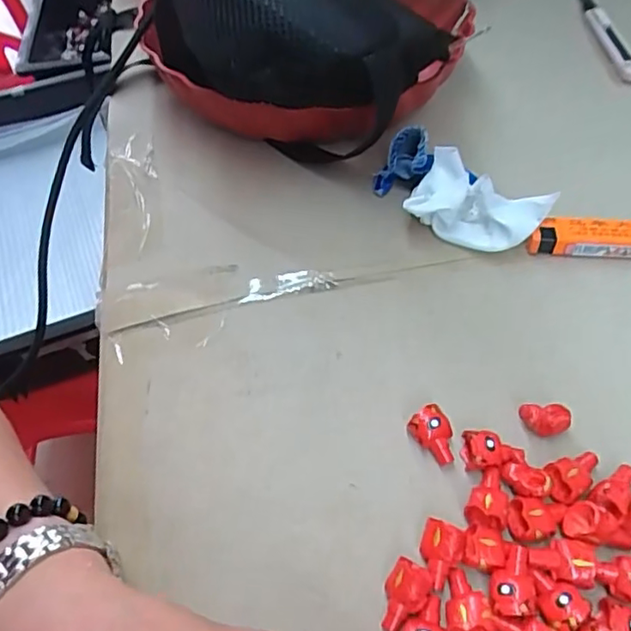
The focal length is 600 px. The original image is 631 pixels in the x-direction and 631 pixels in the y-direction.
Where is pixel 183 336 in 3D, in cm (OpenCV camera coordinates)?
(-7.1, 1.1, 31.9)

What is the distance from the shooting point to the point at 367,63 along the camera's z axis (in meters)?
0.315

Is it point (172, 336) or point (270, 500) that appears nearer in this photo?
point (270, 500)

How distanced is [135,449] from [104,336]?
0.250 feet

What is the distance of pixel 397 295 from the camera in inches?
12.91

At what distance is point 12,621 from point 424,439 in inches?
6.55

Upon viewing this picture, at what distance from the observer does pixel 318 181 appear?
15.30 inches

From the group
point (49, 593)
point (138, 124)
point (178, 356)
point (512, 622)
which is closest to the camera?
point (49, 593)

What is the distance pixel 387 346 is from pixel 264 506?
10.1 cm

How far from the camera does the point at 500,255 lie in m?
0.335

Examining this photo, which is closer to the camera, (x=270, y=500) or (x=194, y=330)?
(x=270, y=500)

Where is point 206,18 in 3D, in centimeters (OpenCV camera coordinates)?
(-6.1, -16.7, 33.5)

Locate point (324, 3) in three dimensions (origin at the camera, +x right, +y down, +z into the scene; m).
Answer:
(0.005, -0.174, 0.334)

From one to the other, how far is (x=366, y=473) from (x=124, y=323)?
157 millimetres

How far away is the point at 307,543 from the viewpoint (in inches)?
9.81

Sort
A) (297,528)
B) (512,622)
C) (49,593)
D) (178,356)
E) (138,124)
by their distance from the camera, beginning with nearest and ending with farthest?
(49,593), (512,622), (297,528), (178,356), (138,124)

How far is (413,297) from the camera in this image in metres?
0.326

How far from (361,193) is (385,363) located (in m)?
0.130

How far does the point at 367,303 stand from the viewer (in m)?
0.324

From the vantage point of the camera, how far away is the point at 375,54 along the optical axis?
0.312m

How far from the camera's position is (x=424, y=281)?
332mm

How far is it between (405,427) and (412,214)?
0.427ft

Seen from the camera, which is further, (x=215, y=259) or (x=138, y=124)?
(x=138, y=124)
